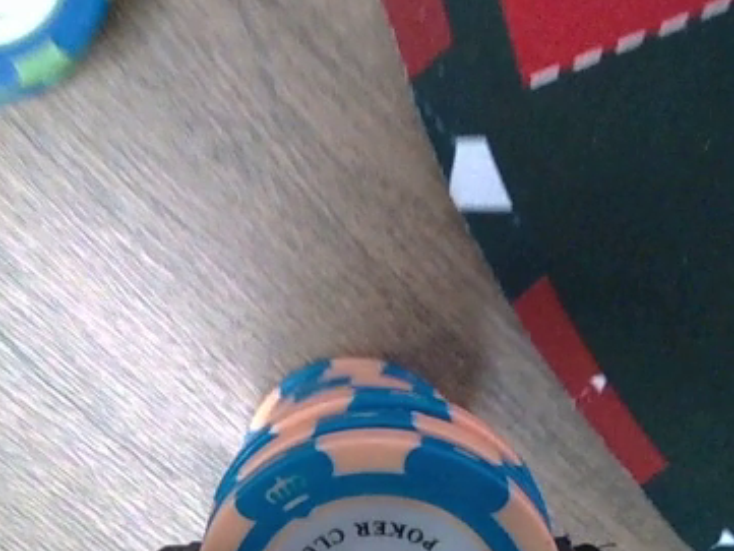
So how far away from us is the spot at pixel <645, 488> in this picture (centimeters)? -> 14.8 cm
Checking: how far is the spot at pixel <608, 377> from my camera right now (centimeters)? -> 14.4 cm
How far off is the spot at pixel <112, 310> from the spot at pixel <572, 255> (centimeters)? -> 8.3 cm
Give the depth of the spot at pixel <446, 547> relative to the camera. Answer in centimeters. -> 8.3 cm
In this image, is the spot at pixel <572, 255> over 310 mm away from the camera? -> No
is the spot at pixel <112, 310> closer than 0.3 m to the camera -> Yes
